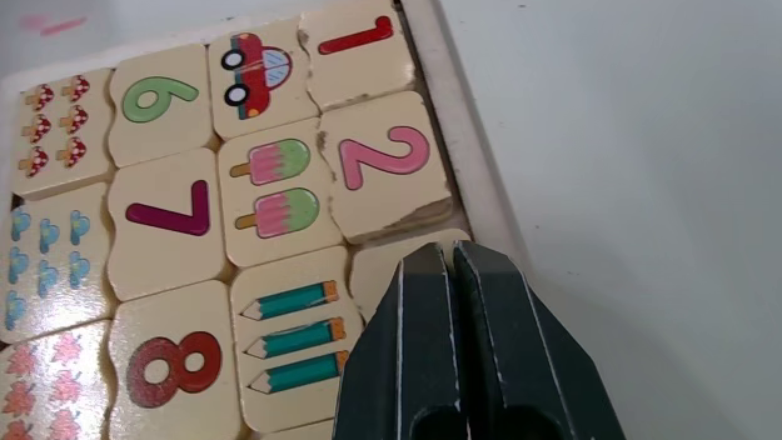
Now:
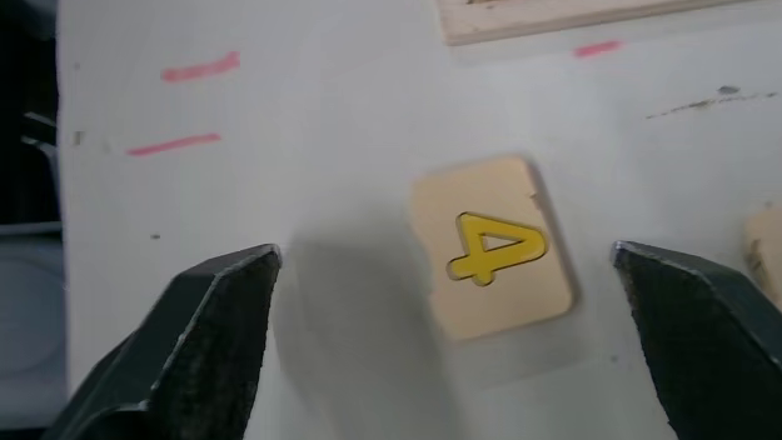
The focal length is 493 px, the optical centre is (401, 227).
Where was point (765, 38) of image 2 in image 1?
out of view
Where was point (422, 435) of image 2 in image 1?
out of view
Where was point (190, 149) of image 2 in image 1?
out of view
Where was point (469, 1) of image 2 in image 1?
out of view
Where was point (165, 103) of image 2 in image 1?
out of view
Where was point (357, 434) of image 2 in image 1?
out of view
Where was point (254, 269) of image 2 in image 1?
on the gripper
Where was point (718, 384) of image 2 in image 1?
on the gripper
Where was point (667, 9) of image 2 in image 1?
out of view
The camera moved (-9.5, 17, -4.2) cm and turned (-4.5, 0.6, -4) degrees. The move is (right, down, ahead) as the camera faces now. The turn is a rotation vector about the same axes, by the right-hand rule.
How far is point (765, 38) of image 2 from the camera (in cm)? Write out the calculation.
Same point in image 1: out of view, so can't triangulate
Depth by eye ~ 11.5 cm
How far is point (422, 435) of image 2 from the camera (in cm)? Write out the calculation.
Same point in image 1: out of view, so can't triangulate
Depth by eye ~ 9.5 cm
